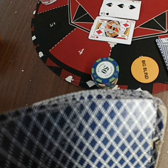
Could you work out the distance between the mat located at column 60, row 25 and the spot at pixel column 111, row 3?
126 millimeters
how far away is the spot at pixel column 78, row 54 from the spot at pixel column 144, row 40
128 millimeters
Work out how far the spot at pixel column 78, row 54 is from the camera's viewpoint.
283 millimeters
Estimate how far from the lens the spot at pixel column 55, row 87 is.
278 millimeters
